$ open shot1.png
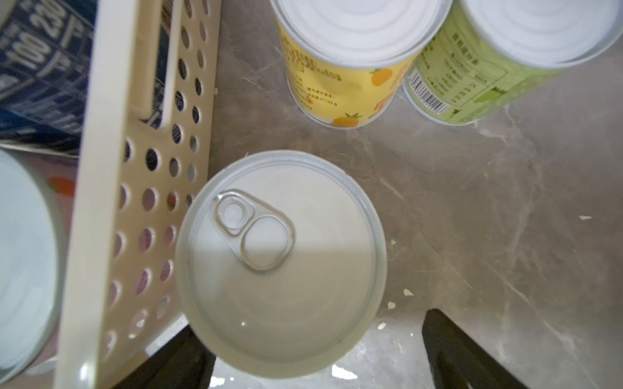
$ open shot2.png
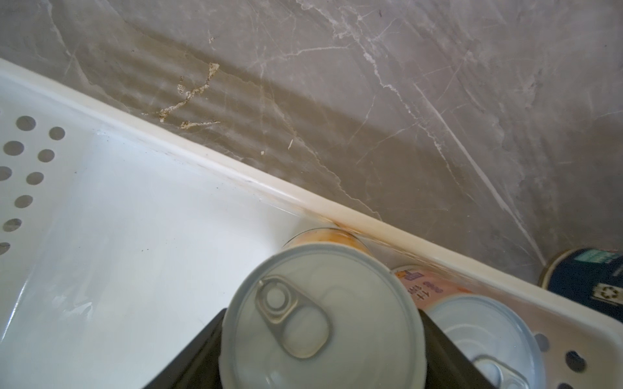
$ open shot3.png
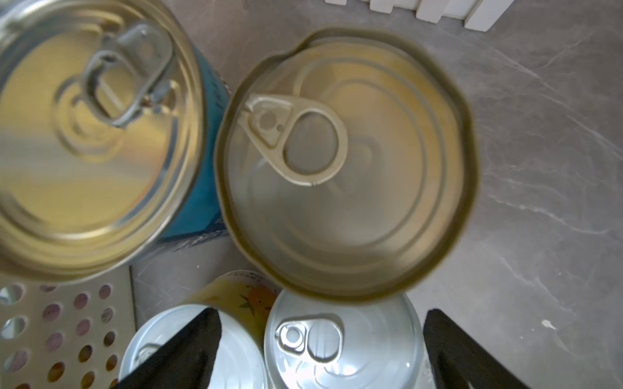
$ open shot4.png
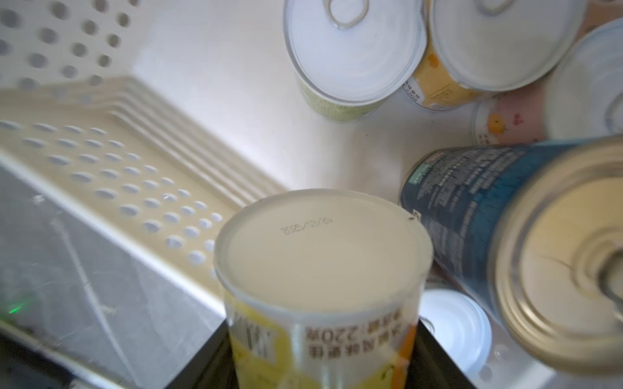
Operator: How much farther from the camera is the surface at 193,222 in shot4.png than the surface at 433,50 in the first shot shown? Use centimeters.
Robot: 3.4 centimeters
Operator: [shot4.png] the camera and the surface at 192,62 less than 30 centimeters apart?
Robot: yes
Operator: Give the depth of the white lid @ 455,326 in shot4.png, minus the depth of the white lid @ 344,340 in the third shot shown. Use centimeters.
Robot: 2.7 centimeters
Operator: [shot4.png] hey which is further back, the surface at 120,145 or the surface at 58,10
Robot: the surface at 120,145
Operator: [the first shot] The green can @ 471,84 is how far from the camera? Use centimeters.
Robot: 11.2 centimeters
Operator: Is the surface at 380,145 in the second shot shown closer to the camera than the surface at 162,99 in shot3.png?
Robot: no
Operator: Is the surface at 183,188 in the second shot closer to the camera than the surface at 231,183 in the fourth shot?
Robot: yes
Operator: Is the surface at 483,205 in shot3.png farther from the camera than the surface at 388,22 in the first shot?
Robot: yes
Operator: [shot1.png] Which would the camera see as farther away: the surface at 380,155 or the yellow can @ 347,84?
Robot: the surface at 380,155
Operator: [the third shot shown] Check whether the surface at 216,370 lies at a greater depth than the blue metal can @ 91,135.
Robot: yes
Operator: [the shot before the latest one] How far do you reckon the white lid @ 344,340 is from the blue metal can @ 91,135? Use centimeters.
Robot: 12.3 centimeters
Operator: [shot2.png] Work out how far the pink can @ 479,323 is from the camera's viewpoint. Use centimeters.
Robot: 11.1 centimeters
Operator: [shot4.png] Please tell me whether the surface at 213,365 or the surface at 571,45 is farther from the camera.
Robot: the surface at 571,45
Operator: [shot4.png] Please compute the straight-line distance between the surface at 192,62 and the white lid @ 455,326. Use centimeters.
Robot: 26.0 centimeters
